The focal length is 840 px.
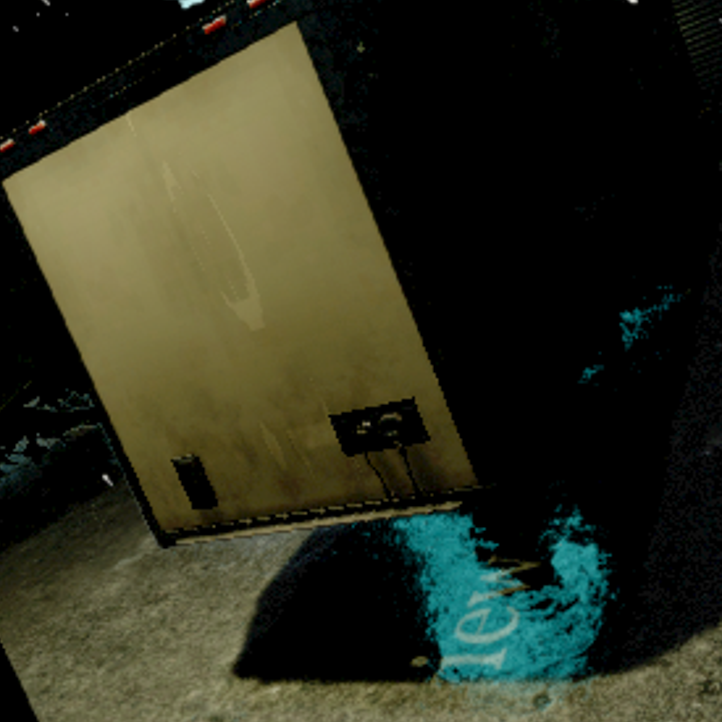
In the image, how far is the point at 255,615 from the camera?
6236 millimetres

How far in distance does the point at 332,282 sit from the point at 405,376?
1.83ft

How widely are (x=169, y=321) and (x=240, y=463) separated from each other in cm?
86

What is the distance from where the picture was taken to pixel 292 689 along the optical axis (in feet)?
17.0

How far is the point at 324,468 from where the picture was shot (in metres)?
4.36

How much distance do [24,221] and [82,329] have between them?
2.26ft

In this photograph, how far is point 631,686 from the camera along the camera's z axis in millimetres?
4209

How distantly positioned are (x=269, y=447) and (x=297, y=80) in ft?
6.25

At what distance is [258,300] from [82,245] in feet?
3.67

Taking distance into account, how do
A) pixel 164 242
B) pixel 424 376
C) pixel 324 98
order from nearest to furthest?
pixel 324 98 → pixel 424 376 → pixel 164 242

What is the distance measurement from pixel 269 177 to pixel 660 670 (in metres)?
2.99

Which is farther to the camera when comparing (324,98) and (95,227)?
(95,227)

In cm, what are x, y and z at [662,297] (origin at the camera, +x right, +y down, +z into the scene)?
(336, -76, 977)

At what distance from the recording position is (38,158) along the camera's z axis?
4344 mm

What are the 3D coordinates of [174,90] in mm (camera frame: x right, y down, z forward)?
(-901, -1300, 3863)

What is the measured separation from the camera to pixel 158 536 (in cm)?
508

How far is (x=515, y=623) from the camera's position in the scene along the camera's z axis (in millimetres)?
5004

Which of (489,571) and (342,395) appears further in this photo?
(489,571)

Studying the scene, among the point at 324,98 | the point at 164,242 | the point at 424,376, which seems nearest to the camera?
the point at 324,98

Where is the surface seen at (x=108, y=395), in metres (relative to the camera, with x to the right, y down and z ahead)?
(-1.48, 0.18, 4.81)

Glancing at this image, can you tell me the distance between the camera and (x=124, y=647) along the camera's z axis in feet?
21.5

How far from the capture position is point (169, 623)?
664cm

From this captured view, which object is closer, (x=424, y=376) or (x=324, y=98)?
(x=324, y=98)
